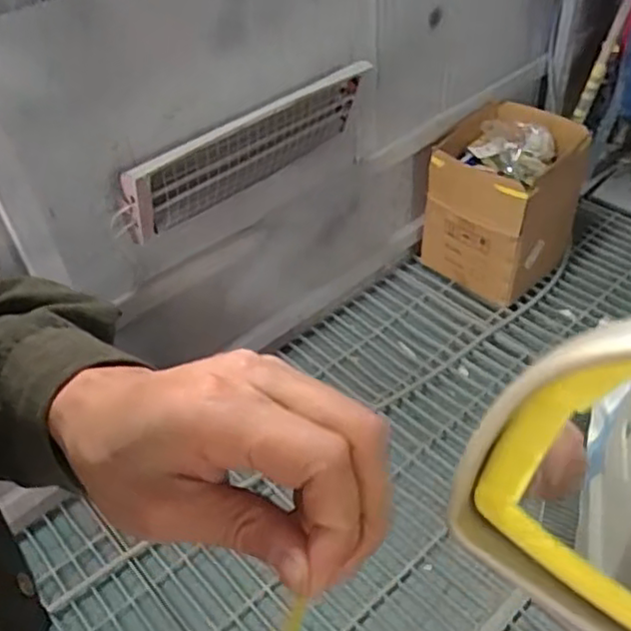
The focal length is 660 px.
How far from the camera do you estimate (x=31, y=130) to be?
3.757 feet

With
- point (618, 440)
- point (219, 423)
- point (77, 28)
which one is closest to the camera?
point (219, 423)

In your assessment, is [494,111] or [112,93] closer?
[112,93]

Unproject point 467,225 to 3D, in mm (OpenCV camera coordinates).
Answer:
(423, -251, 1845)

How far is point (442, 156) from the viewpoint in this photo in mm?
1757

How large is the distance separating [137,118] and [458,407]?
41.27 inches

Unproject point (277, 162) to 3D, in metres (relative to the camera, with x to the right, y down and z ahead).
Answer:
(-0.084, -0.335, 1.450)

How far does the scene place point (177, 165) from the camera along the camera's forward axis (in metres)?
1.252

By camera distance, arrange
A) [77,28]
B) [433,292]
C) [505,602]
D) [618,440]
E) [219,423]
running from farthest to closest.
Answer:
[433,292] > [505,602] > [77,28] > [618,440] > [219,423]

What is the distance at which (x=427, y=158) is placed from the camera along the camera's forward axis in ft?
5.891

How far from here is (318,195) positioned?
166.0cm

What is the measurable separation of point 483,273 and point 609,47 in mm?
819

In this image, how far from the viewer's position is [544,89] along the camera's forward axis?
2.075m

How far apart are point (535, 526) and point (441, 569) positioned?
1.282 m

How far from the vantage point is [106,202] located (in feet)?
4.138

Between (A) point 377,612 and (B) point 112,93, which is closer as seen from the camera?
(B) point 112,93

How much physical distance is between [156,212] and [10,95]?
0.319m

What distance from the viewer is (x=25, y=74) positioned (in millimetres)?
1094

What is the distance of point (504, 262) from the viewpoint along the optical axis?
185.7 cm

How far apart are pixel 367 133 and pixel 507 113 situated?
0.499m

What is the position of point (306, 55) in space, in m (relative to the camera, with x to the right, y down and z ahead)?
(-0.020, -0.535, 1.367)

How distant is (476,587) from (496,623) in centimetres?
7.8

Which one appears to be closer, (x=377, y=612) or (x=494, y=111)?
(x=377, y=612)
